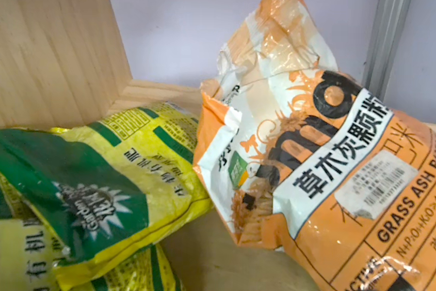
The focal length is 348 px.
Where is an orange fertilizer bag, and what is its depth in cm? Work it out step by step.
Position in the image: (371, 196)
Endpoints: (302, 266), (429, 128)
Span in the image = √((429 - 302)² + (266 - 128)²) = 188 px
Actual span ≈ 9.5 cm
Depth = focal length × actual span / span in the image = 348 × 9.5 / 188 = 17.6 cm
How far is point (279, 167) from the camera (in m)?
0.178
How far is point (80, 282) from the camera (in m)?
0.124
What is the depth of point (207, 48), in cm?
44.8
